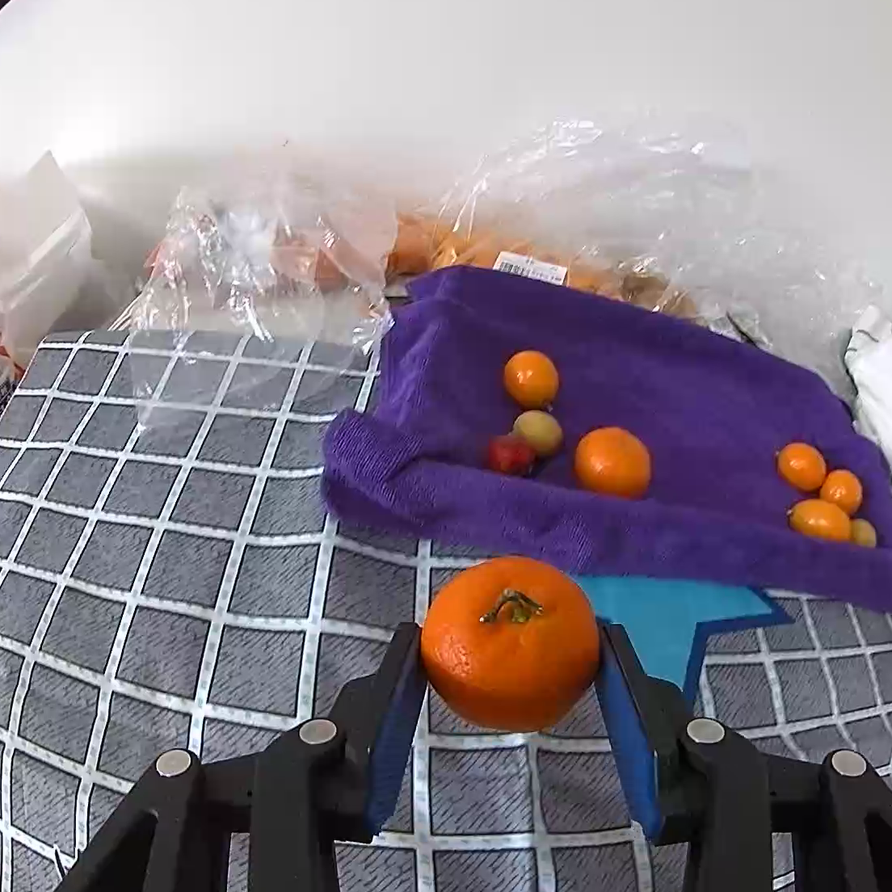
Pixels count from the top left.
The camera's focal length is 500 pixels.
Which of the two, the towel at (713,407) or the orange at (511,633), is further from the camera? towel
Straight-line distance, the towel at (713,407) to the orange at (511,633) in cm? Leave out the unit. 30.4
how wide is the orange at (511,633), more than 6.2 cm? no
